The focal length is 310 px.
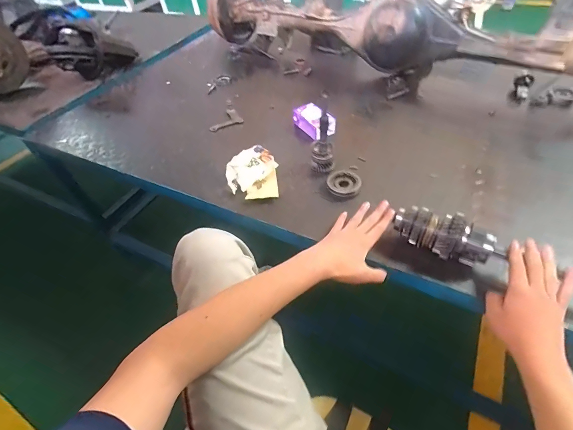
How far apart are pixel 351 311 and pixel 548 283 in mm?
456

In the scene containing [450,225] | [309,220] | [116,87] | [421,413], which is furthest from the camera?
[116,87]

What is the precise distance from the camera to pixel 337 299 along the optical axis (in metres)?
0.809

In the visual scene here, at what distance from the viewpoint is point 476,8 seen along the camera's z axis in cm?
201.9

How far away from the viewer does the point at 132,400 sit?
30.3cm

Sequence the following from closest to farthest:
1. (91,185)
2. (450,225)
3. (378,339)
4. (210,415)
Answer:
1. (210,415)
2. (450,225)
3. (378,339)
4. (91,185)

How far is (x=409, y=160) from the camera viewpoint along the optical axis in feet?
2.672

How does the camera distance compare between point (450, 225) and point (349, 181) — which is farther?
point (349, 181)

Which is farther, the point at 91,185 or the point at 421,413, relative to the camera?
the point at 91,185

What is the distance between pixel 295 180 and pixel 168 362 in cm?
44.2

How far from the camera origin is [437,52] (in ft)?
2.712

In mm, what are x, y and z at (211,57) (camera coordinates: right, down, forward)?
(-286, -598, 1161)

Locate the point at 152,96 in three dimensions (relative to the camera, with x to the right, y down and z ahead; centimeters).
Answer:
(-45.0, -40.0, 103.0)

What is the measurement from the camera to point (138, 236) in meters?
1.324

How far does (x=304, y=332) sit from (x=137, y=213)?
3.000ft

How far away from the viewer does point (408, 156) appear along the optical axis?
0.814 m

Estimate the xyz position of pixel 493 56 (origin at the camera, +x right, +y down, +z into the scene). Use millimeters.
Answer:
(503, -385, 744)

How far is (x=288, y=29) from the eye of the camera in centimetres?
108.3

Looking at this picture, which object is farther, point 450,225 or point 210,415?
point 450,225

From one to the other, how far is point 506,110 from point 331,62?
635mm

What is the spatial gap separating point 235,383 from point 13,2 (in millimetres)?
1895

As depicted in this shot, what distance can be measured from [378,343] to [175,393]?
55.9 centimetres

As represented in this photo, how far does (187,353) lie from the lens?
0.352 meters
